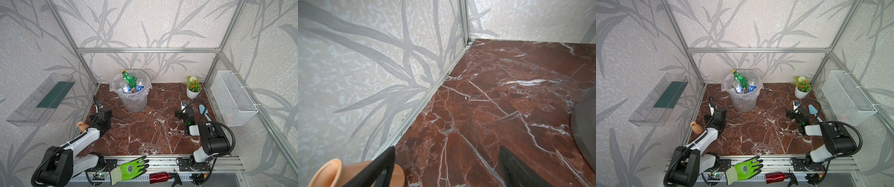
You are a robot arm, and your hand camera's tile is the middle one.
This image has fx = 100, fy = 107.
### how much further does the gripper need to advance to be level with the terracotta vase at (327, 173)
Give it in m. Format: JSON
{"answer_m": 0.012}

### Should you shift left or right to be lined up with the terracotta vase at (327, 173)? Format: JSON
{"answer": "left"}

